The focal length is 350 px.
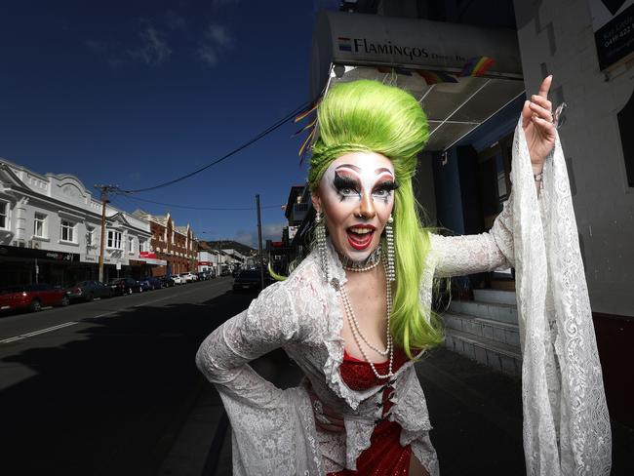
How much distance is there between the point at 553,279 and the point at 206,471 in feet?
9.25

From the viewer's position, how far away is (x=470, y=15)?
241 inches

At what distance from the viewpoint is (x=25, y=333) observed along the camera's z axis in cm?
864

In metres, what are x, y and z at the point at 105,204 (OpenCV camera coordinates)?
(-16.41, -2.62, 26.89)

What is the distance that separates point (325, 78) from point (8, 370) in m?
6.37

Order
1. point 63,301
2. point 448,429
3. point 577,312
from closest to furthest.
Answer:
point 577,312, point 448,429, point 63,301

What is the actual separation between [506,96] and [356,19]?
270cm

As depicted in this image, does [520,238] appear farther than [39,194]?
No

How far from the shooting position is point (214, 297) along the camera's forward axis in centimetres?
1798

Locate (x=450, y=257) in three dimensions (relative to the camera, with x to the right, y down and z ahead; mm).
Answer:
(500, 75, 1300)

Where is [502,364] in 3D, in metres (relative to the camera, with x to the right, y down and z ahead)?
(2.27, 1.54, 4.23)

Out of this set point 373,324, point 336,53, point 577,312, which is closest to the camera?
point 577,312

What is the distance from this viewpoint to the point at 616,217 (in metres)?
2.88

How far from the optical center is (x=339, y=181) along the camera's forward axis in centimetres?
117

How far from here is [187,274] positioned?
40875mm

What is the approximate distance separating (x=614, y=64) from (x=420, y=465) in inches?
135

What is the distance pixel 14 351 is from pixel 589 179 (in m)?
9.31

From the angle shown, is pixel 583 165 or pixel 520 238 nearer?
pixel 520 238

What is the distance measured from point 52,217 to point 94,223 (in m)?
4.93

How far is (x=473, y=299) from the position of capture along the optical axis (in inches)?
246

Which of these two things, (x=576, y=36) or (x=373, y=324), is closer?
(x=373, y=324)

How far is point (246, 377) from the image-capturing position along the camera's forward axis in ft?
3.84

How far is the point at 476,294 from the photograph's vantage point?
244 inches
